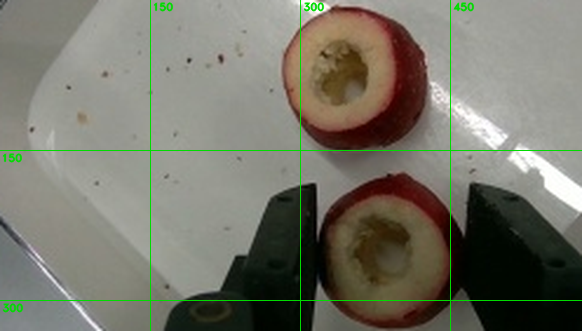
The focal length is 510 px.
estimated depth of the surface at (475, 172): 4.4 inches.
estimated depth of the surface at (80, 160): 5.8 inches.
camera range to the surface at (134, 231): 5.5 inches.
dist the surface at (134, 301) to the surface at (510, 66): 4.2 inches.
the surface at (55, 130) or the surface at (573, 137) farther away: The surface at (55, 130).
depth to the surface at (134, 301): 5.2 inches.
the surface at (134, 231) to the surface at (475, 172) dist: 3.5 inches.
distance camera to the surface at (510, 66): 4.4 inches.
